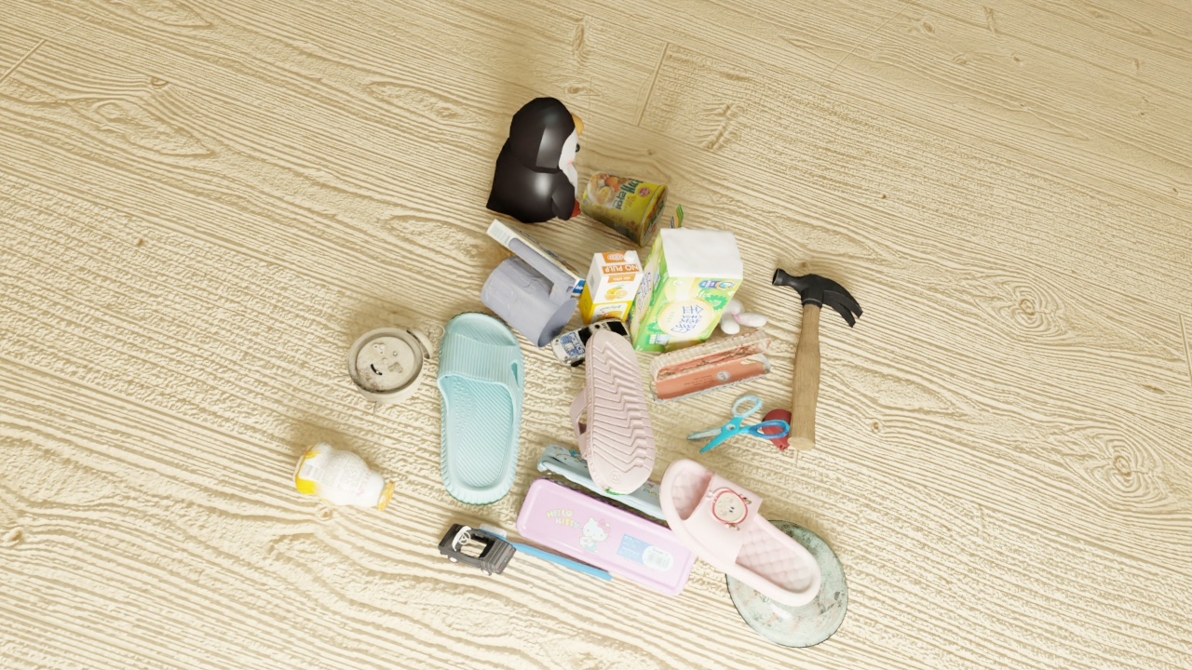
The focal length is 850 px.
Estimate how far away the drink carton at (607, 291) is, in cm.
116.2
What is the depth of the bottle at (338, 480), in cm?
97.2
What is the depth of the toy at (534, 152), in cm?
122.8
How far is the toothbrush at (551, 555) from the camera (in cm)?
99.6
